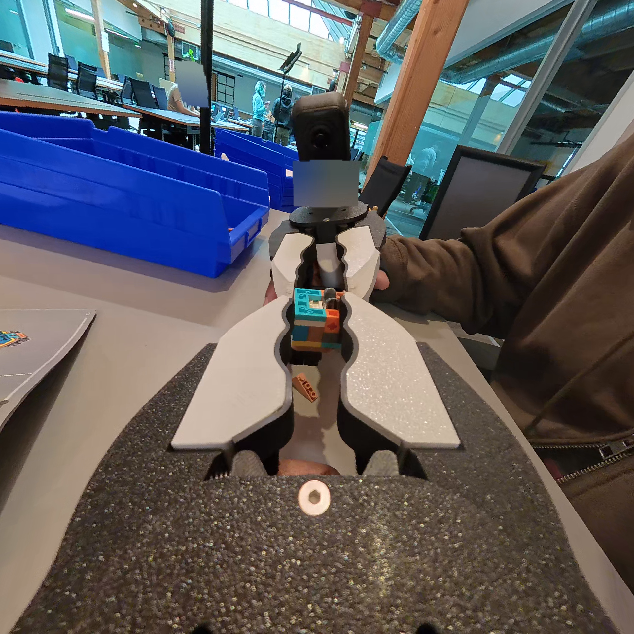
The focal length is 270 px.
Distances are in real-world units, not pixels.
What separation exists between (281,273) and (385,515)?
0.515 ft

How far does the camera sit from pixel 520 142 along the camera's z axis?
139.27 inches

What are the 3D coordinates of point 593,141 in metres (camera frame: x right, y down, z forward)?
(1.751, -1.113, 1.684)

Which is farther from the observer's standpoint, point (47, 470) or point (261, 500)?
point (47, 470)

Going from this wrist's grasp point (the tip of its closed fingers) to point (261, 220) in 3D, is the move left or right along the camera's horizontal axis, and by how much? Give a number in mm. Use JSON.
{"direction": "left", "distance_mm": 85}

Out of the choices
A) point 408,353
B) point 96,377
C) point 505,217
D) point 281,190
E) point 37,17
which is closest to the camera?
point 408,353

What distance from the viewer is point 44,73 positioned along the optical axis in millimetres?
3503

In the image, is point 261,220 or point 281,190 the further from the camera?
point 281,190

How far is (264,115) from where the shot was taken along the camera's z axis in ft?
15.726

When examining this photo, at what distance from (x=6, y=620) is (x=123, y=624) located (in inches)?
4.96

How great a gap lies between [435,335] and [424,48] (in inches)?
66.47

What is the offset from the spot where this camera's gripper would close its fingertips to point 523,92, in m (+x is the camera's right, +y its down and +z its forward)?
(2.720, -2.949, 3.358)

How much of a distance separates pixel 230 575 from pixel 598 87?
4949 mm

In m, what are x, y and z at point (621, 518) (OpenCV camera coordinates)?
(0.210, 0.139, 0.183)

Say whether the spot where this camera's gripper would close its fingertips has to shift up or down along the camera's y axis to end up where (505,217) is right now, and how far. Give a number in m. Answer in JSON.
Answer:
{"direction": "up", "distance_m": 0.122}

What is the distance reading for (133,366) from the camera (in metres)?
0.198

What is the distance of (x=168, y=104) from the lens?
13.658 ft

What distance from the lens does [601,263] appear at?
0.805ft

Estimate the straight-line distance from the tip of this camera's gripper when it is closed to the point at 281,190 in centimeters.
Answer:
72.6

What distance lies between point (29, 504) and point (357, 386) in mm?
167

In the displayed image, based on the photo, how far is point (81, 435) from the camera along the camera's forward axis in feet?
0.500

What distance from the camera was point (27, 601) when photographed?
0.335 ft

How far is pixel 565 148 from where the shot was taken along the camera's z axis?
3.427m

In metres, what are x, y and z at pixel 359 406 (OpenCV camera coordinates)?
(0.011, 0.024, 0.071)

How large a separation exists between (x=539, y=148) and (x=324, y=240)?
16.476 feet

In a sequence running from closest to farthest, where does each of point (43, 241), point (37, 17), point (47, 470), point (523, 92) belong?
point (47, 470) → point (43, 241) → point (523, 92) → point (37, 17)
